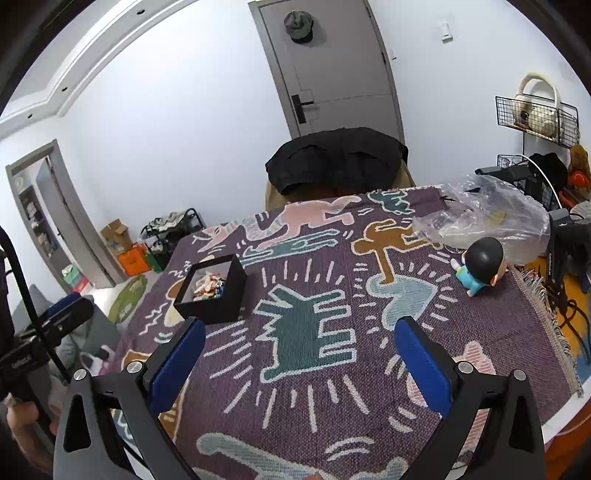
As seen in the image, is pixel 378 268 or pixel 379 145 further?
pixel 379 145

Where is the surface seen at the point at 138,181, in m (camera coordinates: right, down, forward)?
(-1.585, -0.719, 1.755)

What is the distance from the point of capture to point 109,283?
87.43 inches

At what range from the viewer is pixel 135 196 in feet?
6.062

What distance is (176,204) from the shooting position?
1918mm

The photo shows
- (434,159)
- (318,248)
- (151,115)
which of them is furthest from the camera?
(151,115)

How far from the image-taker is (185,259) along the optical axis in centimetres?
58.9

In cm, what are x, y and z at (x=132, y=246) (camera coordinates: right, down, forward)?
(-196.5, -9.6, 215.2)

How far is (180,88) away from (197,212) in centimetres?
118.1

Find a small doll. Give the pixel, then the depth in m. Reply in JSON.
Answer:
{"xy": [480, 268], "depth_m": 0.229}

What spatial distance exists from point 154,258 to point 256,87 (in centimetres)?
189.9

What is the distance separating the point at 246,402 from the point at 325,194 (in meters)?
0.701

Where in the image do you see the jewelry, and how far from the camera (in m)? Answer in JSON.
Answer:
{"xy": [209, 286], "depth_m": 0.388}

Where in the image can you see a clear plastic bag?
(491, 218)

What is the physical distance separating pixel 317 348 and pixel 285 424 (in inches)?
4.39

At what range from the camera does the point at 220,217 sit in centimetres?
201.7

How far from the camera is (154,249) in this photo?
6.461ft

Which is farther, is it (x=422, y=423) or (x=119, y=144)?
(x=119, y=144)

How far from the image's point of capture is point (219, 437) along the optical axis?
0.201 meters

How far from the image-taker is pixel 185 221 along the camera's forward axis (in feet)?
6.087
